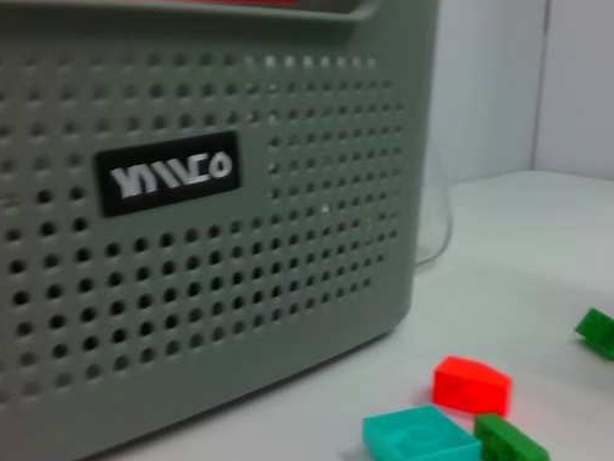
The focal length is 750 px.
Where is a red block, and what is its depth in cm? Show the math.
Pixel: (467, 386)
Opposite edges: (434, 377), (508, 396)
Apparent size = sqrt((508 - 434)**2 + (396 - 377)**2) = 76 px
True size ~ 3.2 cm
Distance from the camera = focal length * true size / apparent size = 750 * 3.2 / 76 = 31.6 cm
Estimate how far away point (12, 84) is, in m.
0.216
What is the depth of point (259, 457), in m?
0.281
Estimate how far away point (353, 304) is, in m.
0.351
